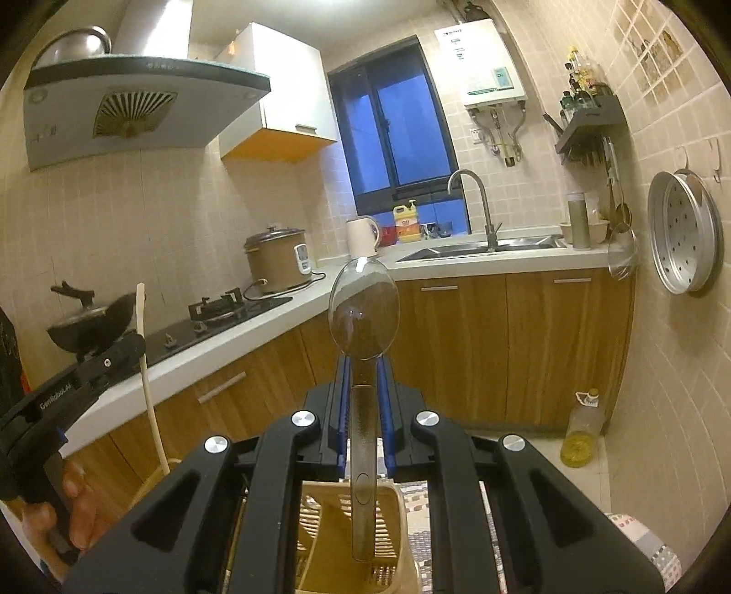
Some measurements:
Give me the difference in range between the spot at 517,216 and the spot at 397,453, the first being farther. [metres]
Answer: 1.202 m.
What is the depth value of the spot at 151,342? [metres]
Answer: 0.680 m.
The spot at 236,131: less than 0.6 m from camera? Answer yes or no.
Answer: No.
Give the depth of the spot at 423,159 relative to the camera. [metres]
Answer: 1.514 m.
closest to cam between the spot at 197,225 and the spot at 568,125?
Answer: The spot at 568,125.
